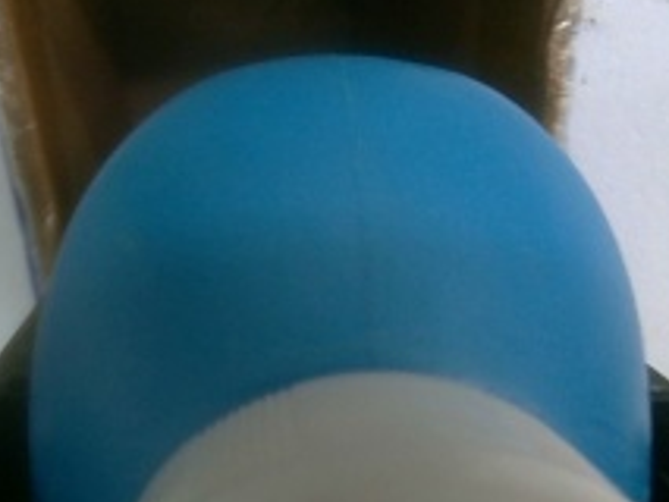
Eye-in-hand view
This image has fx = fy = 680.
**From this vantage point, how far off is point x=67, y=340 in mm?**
80 mm.

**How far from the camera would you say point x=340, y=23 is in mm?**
276 mm.

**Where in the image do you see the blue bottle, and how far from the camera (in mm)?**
x=337, y=315, 75 mm

